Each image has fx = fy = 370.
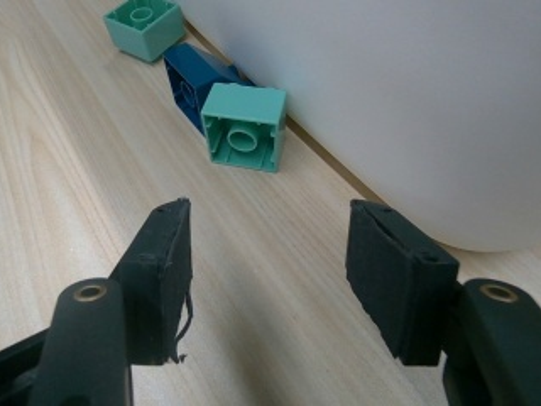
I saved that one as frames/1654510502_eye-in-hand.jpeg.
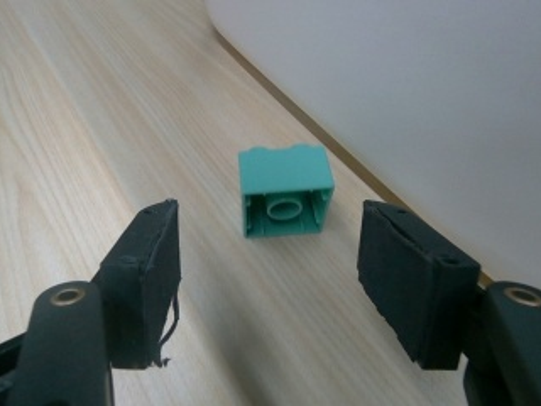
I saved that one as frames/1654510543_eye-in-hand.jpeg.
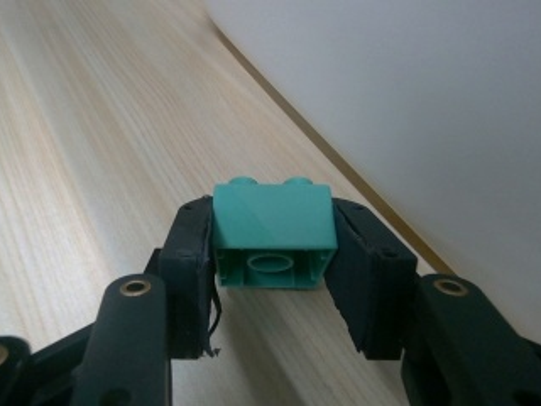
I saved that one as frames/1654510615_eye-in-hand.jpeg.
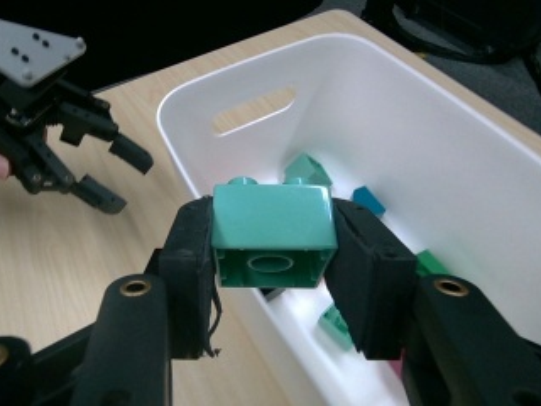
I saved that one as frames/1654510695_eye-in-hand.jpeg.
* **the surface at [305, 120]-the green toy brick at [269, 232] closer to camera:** The green toy brick at [269, 232]
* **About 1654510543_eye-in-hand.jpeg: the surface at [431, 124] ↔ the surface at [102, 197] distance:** 13.5 cm
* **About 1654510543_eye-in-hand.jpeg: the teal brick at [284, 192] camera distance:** 12.5 cm
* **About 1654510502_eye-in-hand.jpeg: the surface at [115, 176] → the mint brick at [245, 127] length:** 6.7 cm
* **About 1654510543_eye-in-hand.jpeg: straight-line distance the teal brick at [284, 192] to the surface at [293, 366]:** 5.8 cm
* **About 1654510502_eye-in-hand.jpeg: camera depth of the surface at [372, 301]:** 8.9 cm
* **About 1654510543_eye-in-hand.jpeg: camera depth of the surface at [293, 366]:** 12.3 cm
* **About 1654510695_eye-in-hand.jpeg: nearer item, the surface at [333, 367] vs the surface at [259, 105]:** The surface at [333, 367]
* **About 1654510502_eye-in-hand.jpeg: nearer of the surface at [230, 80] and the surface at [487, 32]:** The surface at [487, 32]
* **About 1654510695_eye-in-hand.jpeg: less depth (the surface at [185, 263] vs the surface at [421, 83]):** The surface at [185, 263]
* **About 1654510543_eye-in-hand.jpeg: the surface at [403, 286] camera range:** 8.0 cm
